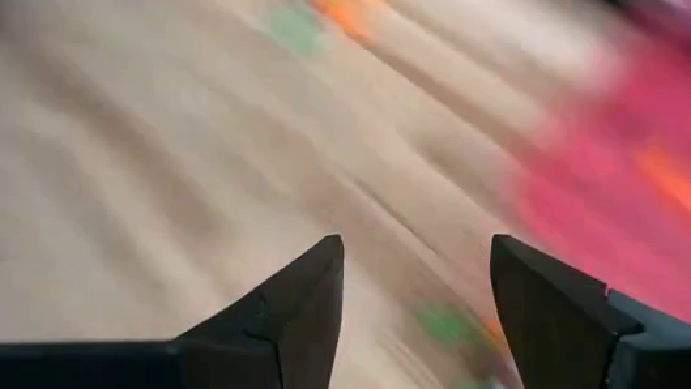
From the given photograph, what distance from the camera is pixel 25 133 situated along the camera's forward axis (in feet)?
1.34

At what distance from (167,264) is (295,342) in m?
0.30

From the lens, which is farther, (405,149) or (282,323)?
(405,149)

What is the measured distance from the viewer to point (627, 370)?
5.3 centimetres

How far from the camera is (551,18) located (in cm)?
30.7

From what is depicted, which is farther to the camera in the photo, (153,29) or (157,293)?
(153,29)

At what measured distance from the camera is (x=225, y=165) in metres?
0.35

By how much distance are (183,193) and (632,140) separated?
1.102ft

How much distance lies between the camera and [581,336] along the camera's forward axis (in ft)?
0.21

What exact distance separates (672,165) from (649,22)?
109 mm

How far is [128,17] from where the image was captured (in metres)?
0.42

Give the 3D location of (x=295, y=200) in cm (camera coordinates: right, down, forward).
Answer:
(-3.6, 0.4, 32.3)

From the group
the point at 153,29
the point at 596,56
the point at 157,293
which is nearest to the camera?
the point at 596,56

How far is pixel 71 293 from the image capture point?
13.82 inches

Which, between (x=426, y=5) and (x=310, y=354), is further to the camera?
(x=426, y=5)

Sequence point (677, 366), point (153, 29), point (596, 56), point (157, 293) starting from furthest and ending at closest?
point (153, 29) → point (157, 293) → point (596, 56) → point (677, 366)

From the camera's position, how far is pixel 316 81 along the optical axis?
34.6cm

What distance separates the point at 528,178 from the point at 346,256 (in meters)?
0.14

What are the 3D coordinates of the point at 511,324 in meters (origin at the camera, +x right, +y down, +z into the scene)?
(0.036, 0.028, 0.090)

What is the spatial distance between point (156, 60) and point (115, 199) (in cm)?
13.0

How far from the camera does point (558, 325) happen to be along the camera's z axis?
70 millimetres

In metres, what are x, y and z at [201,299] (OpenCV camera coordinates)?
(-0.104, 0.077, 0.322)

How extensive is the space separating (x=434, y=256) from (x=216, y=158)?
19.1 centimetres
